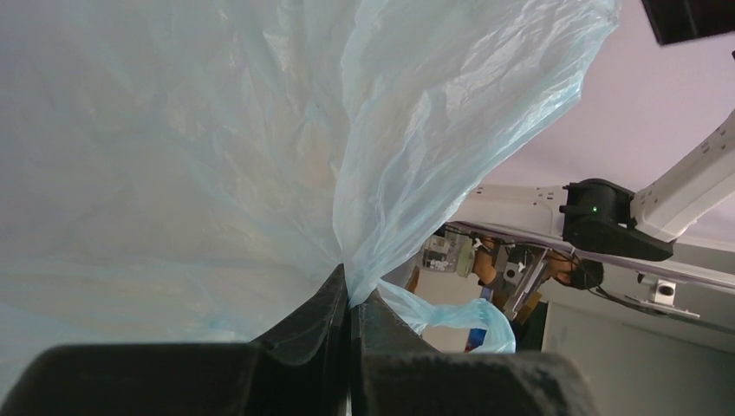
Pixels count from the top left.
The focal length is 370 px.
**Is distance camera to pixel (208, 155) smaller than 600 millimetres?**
Yes.

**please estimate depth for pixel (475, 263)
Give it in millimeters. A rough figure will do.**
1210

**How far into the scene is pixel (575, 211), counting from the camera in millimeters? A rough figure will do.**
518

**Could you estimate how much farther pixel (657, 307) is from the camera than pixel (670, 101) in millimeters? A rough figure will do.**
151

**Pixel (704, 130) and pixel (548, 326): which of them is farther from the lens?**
pixel (548, 326)

